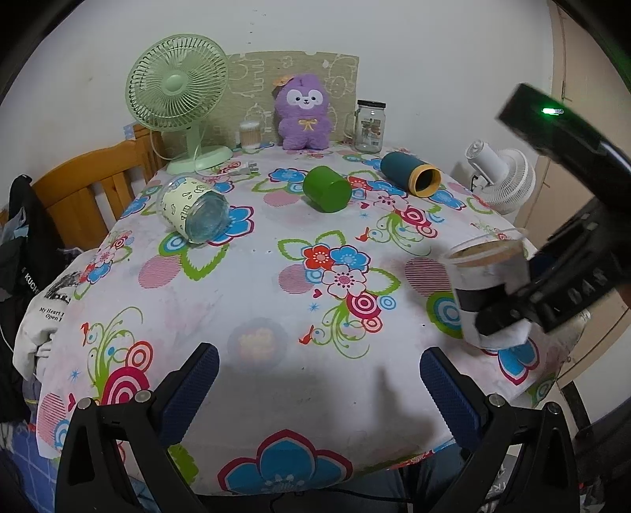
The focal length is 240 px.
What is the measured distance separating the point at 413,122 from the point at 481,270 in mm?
750

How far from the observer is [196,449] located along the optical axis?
11.0 centimetres

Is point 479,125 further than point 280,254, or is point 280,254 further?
point 479,125

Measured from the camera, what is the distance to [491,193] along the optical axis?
65.9cm

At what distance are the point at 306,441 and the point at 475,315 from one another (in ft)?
0.458

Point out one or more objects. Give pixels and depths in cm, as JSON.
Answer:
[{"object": "jar", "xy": [369, 126], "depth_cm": 50.7}, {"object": "green fan", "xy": [177, 95], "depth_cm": 30.1}, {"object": "green cup", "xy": [327, 189], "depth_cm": 28.4}, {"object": "pale sleeve", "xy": [177, 205], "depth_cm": 22.3}, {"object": "tablecloth", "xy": [256, 296], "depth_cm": 20.7}, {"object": "purple plush", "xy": [303, 114], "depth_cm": 49.3}]

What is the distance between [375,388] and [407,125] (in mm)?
797

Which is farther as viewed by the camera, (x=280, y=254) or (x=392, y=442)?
(x=280, y=254)

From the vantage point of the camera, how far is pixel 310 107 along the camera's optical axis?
1.605 ft

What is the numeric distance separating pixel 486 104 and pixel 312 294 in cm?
102.9

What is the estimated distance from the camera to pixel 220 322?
0.607 feet

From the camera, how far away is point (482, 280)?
12.8cm

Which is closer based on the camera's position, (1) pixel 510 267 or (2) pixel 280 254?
(1) pixel 510 267

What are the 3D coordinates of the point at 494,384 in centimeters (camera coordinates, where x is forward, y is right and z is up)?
(14.3, 14.2, -8.7)

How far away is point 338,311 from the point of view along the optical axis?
198 millimetres

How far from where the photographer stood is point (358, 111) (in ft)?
1.628

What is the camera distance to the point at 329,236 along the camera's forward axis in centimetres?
27.5

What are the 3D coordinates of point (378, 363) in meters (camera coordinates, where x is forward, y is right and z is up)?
(0.164, 0.043, -0.064)
